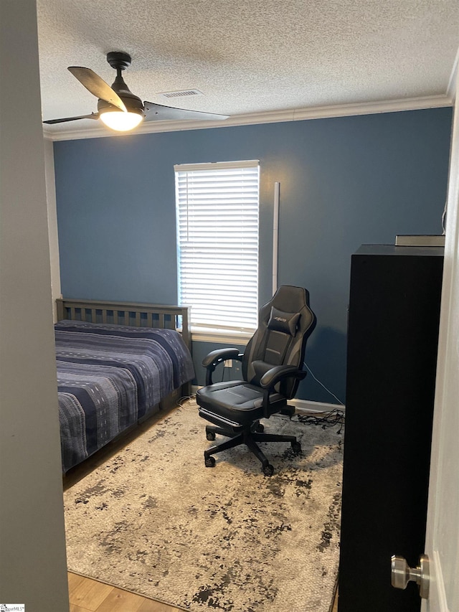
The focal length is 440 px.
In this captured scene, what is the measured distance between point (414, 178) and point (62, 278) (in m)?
3.63

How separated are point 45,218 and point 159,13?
4.77 feet

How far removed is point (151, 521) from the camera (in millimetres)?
2418

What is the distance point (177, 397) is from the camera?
4156mm

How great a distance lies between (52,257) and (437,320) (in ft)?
14.3

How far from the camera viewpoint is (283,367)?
298 cm

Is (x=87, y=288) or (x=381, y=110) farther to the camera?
(x=87, y=288)

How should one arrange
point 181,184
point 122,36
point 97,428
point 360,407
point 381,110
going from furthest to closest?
1. point 181,184
2. point 381,110
3. point 97,428
4. point 122,36
5. point 360,407

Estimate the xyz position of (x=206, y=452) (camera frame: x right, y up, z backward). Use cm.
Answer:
(-16, -100, -300)

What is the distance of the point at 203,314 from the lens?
432cm

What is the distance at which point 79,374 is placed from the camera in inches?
123

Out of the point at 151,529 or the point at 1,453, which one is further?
the point at 151,529

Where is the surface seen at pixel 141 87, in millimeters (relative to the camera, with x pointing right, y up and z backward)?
(-619, 1537, -3084)

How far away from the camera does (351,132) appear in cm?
354

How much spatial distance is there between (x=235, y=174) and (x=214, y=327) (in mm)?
1443

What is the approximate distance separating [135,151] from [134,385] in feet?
7.57

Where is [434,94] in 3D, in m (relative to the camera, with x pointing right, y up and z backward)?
(1.50, 1.55, -3.20)

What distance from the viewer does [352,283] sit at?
1.29 metres

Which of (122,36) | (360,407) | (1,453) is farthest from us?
(122,36)

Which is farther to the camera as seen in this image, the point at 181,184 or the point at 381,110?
the point at 181,184

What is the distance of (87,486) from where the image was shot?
2742 millimetres

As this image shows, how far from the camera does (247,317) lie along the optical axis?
4117 mm

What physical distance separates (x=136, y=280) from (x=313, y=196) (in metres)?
1.93
